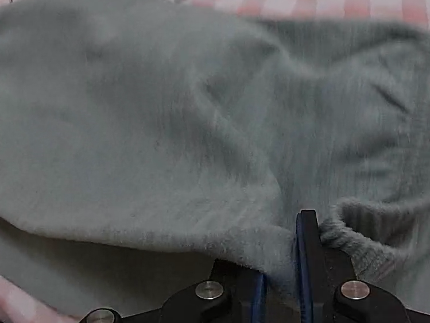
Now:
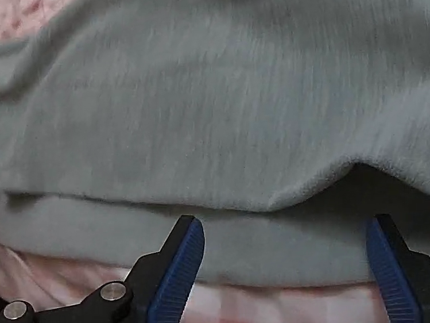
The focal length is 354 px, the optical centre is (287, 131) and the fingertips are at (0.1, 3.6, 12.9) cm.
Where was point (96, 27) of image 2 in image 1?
[2, 42]
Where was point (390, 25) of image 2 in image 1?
[173, 116]
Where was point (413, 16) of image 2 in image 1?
[190, 113]
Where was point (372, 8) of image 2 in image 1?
[165, 96]
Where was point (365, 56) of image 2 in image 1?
[153, 139]
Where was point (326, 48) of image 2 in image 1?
[131, 122]
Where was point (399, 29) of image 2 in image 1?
[179, 122]
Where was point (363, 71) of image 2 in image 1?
[148, 151]
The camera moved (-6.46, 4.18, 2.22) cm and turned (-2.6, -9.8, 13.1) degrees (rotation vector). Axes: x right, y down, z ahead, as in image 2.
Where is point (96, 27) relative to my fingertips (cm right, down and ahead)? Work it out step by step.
Same point in image 1: (2, 42)
Lens distortion: too large to triangulate
Estimated depth ≈ 22.2 cm
Right of the camera ≈ -13.9 cm
Down from the camera ≈ -7.5 cm
From the fingertips = (right, down, depth) − fingertips = (-13.9, -7.5, 22.2) − (0.1, 3.6, 12.9) = (-14.0, -11.1, 9.3) cm
Would the fingertips close on that exact spot? no
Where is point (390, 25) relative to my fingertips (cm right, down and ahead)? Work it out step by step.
Same point in image 1: (173, 116)
Lens distortion: significant, but it mostly cancels in the depth
With the camera's turn undone = (173, 116) rotated by (2.6, 9.8, -13.1) degrees = (234, 119)
Parallax in x = 234 − 390 = -156 px
Pixels from centre = 234 − 287 = -53 px
Depth = (focal length × move right − pixels from centre × move ahead) / parallax = (354 × (-6.46) − (-53) × 2.22) / (-156) = (-2286.84 − (-117.66)) / (-156) = -2169.18 / (-156) = 13.9 cm
Right of the camera ≈ 4.3 cm
Down from the camera ≈ -4.4 cm
From the fingertips = (right, down, depth) − fingertips = (4.3, -4.4, 13.9) − (0.1, 3.6, 12.9) = (4.2, -8.0, 1.0) cm
Would the fingertips close on that exact spot? no
